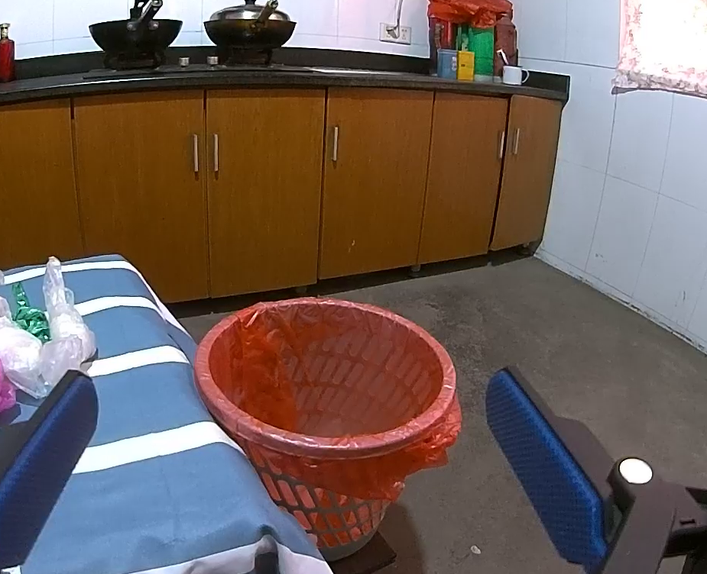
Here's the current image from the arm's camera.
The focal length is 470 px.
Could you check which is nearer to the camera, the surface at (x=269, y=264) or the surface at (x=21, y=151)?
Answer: The surface at (x=21, y=151) is closer.
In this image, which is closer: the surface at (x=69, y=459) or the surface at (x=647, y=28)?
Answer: the surface at (x=69, y=459)
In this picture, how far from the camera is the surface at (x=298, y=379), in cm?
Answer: That's 63.8 cm.
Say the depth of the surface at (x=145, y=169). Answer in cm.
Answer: I'd say 118.7 cm.
